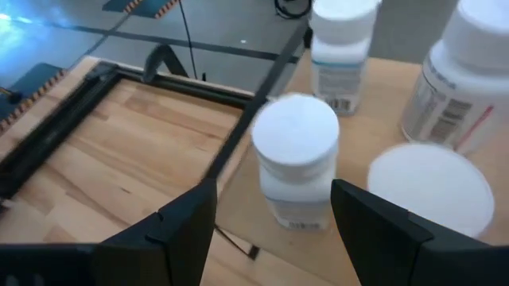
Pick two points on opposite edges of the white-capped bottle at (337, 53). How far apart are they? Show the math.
Actual span ≈ 3.7 cm
Edge pixels: (311, 48), (366, 59)
Span in pixels = sqrt((366 - 311)^2 + (59 - 48)^2) = 56 px
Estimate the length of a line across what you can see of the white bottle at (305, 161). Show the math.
Actual span ≈ 3.6 cm
Edge pixels: (258, 159), (336, 163)
Span in pixels = sqrt((336 - 258)^2 + (163 - 159)^2) = 78 px
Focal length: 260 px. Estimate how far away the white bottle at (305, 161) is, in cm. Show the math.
Distance from the camera = focal length * actual span / span in pixels = 260 * 3.6 / 78 = 12.0 cm
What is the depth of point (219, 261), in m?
0.316
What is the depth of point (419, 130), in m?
0.170
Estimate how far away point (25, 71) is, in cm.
265.5
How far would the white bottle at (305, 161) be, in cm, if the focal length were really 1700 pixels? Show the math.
Distance from the camera = focal length * actual span / span in pixels = 1700 * 3.6 / 78 = 78.5 cm
